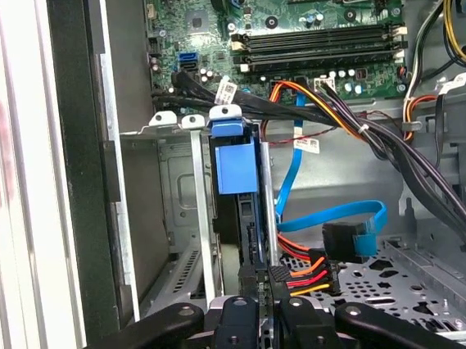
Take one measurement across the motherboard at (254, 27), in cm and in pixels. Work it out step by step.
Real span ≈ 24.1 cm
Opposite edges: (147, 27), (404, 27)
Span in the image = 404 - 147 = 257 px
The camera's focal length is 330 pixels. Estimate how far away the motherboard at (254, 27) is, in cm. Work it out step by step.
Distance = focal length * real span / span in the image = 330 * 24.1 / 257 = 30.9 cm
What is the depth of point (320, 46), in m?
0.305
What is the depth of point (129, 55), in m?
0.252
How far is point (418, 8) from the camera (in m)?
0.317
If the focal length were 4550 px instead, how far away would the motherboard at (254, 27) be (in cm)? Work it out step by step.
Distance = focal length * real span / span in the image = 4550 * 24.1 / 257 = 426.7 cm
